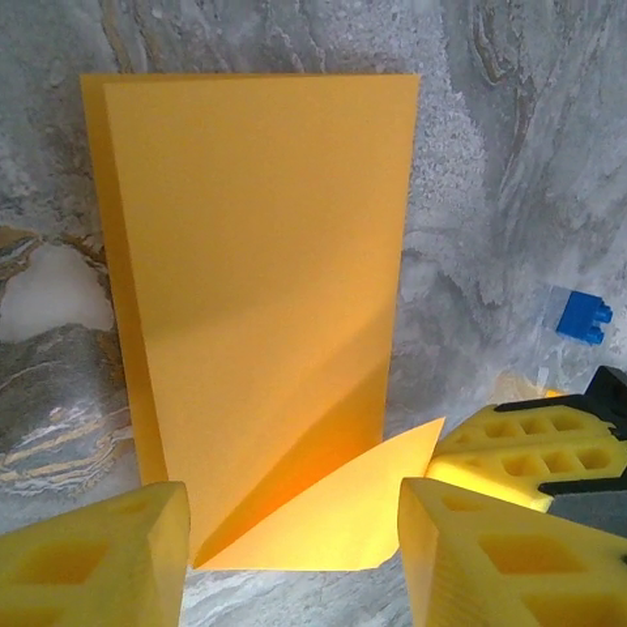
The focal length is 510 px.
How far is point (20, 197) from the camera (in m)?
0.083
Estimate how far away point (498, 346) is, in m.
0.278
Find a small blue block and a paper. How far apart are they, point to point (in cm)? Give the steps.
Small blue block: pixel (585, 312), depth ~ 34.7 cm
Paper: pixel (252, 192), depth ~ 10.9 cm
Gap across the image ~ 21.4 cm
Depth gap = 34.7 - 10.9 = 23.8 cm
Straight-line distance = sqrt(gap across the image**2 + depth gap**2) = sqrt(21.4**2 + 23.8**2) = 32.0 cm
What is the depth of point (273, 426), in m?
0.136
